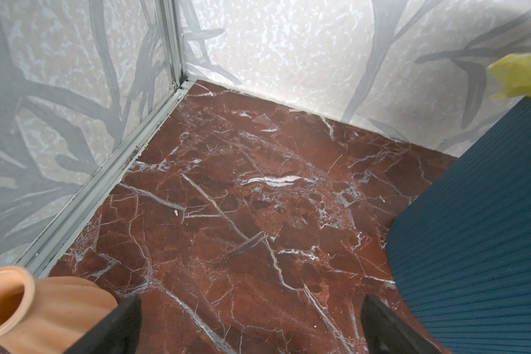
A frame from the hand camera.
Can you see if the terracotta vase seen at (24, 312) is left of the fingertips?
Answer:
Yes
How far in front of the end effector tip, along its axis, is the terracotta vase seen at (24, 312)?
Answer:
2.1 cm
